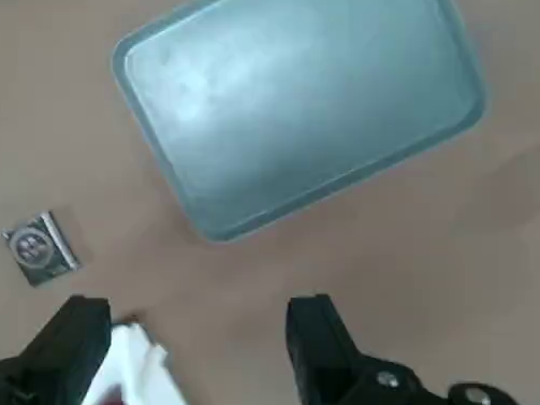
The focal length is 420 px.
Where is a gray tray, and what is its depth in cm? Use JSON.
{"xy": [325, 67], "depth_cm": 44.9}
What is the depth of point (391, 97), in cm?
45.2
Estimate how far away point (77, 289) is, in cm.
50.1
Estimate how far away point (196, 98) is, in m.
0.458
